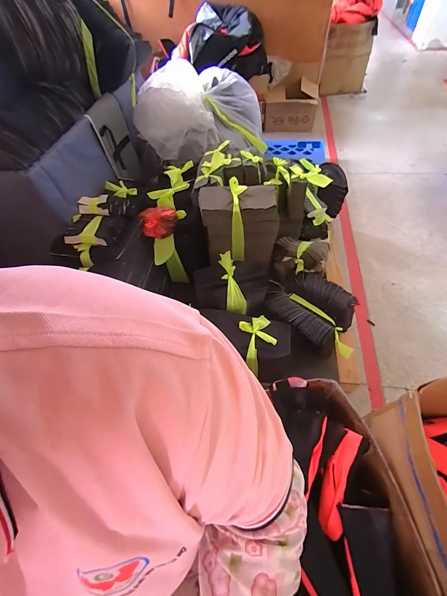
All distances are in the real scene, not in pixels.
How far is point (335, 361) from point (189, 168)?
49.61 inches

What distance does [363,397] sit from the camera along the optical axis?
1251 millimetres

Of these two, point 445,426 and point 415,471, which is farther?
point 445,426

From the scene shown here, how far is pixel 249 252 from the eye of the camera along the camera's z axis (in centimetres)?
135.5

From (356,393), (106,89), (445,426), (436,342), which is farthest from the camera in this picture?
(106,89)

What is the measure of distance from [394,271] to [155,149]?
65.62 inches

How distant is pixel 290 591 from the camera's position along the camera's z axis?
245 millimetres

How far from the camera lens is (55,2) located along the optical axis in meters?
1.30

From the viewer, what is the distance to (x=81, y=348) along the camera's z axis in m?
0.12

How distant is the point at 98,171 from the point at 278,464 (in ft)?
5.27

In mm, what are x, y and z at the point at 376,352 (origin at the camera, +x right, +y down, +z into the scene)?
(789, 279, 1406)

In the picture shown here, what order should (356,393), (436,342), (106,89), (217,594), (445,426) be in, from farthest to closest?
1. (106,89)
2. (436,342)
3. (356,393)
4. (445,426)
5. (217,594)

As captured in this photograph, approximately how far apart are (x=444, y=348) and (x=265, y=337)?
1.02 meters

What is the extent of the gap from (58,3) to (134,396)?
198.4cm

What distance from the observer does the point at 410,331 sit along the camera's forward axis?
1.47 meters

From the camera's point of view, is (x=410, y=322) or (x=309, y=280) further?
(x=410, y=322)

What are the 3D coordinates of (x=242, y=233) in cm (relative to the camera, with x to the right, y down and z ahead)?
(8.9, -29.7, 126.7)

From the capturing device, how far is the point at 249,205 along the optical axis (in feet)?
3.81

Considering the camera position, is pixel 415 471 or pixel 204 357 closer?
pixel 204 357

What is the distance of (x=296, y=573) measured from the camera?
9.92 inches

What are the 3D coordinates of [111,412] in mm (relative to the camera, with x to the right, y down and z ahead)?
(-51, 52, 124)

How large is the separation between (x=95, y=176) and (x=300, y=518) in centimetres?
161.1

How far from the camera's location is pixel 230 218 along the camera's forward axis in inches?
46.45
